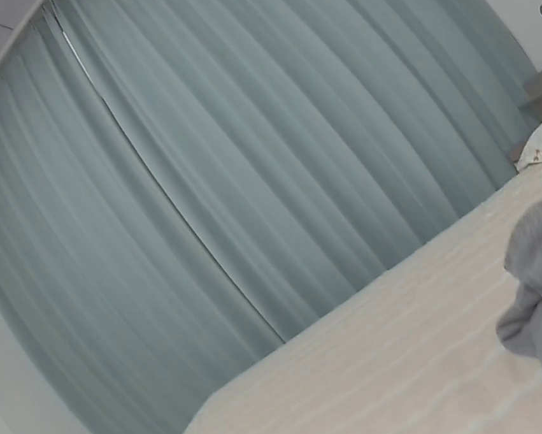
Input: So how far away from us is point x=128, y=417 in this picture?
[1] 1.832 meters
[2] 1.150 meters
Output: 1
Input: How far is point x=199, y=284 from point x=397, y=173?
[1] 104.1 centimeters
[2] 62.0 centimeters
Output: 1
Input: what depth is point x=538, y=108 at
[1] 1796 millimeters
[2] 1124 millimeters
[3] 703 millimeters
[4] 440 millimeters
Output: 2
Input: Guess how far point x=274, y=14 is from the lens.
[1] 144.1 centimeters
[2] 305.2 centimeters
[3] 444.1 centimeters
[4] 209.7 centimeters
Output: 1
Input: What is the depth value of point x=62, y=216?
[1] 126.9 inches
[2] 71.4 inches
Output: 2
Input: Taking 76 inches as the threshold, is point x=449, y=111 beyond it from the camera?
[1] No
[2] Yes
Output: 1
